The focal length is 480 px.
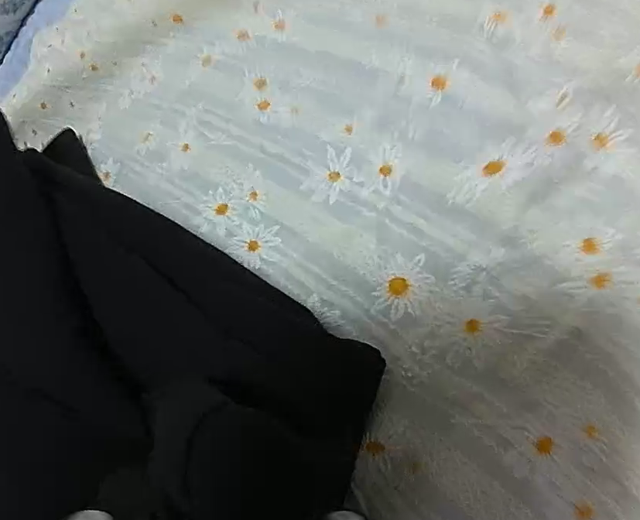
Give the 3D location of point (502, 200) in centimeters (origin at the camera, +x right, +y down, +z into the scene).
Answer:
(4.7, -1.6, 11.5)

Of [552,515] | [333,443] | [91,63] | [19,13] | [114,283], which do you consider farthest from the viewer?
[19,13]

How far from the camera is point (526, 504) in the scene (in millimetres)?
92

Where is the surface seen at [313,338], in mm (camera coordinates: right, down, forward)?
(-1, 20, 121)

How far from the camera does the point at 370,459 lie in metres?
0.112

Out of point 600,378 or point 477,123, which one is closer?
point 600,378

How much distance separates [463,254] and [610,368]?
0.046 metres

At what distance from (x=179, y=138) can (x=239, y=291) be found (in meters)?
0.079

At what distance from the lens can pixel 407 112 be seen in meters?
0.135

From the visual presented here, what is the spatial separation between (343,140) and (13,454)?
0.144 meters

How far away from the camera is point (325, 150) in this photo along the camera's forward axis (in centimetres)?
14.5

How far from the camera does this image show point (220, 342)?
123mm

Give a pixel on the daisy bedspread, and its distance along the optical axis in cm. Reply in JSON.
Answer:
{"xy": [514, 169], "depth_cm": 11.5}

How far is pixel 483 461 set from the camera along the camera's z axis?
0.100 m

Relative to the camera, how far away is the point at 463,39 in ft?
0.431

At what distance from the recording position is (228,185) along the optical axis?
15.8cm

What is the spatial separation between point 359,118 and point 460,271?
5.7 centimetres

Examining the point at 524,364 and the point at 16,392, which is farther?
the point at 16,392
